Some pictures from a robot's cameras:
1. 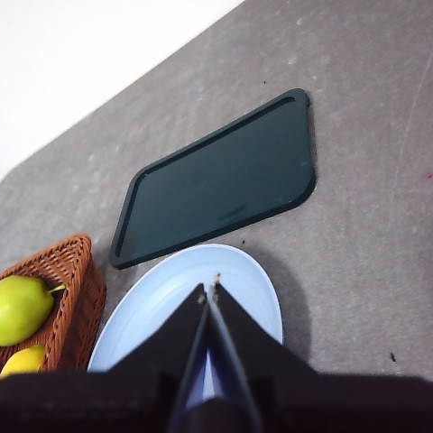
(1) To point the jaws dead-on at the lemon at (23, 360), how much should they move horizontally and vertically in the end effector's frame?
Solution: left: 185 mm, down: 210 mm
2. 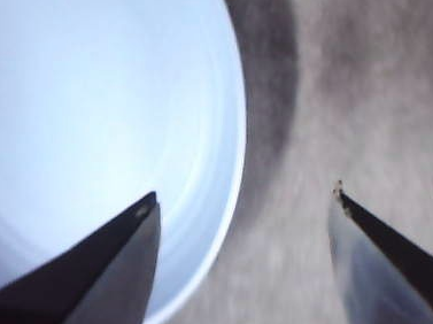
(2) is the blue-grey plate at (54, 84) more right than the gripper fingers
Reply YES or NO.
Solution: NO
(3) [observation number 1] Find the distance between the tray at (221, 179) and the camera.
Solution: 440 mm
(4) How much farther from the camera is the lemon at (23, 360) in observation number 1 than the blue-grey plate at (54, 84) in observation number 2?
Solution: 170 mm
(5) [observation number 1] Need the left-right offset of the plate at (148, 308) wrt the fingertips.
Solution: left: 59 mm
